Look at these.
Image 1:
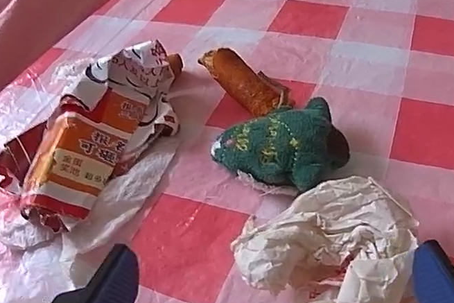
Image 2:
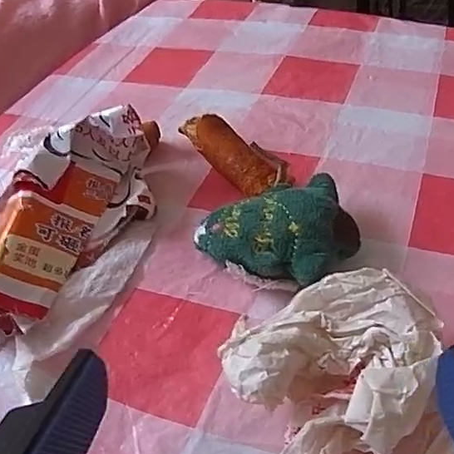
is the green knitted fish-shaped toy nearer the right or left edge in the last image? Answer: Right.
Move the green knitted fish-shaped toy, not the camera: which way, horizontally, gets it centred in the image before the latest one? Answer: Left.
